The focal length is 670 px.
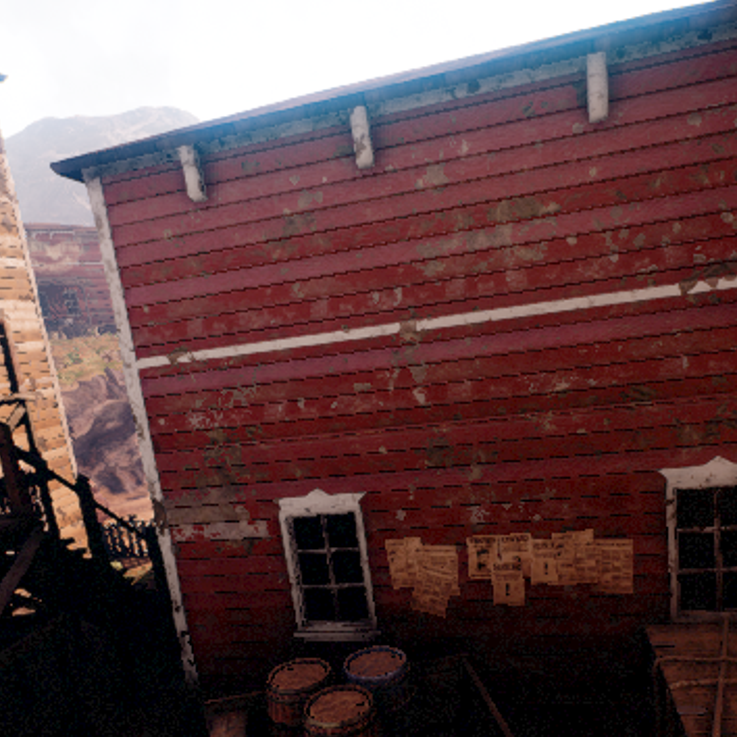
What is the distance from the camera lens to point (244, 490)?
290 inches

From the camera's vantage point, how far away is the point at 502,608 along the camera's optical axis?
6822 mm

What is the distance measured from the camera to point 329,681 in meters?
5.74

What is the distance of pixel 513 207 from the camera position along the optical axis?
21.6ft

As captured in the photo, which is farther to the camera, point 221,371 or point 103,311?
point 103,311

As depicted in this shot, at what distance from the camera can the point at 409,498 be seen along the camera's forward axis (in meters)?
6.97

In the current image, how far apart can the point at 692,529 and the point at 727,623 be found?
95 centimetres

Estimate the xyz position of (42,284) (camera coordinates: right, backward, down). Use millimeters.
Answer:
(-20022, -42140, -4852)

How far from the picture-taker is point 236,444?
737 centimetres

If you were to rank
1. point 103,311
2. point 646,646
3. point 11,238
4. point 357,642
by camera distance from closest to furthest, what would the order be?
point 646,646 < point 357,642 < point 11,238 < point 103,311

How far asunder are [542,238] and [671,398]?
1.94m

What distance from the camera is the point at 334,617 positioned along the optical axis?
7576 millimetres

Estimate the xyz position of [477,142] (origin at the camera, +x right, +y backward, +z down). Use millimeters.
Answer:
(1011, -6611, -2028)

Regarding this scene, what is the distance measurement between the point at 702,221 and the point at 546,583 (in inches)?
146

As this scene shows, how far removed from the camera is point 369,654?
240 inches

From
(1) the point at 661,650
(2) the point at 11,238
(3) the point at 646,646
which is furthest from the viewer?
(2) the point at 11,238

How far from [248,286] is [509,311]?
2.69m

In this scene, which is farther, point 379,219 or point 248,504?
point 248,504

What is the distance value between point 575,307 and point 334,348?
2408 mm

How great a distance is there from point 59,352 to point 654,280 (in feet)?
114

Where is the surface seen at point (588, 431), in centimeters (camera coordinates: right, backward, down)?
(215, -652, 66)

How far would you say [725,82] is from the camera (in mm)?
6141

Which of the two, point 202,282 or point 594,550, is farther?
point 202,282
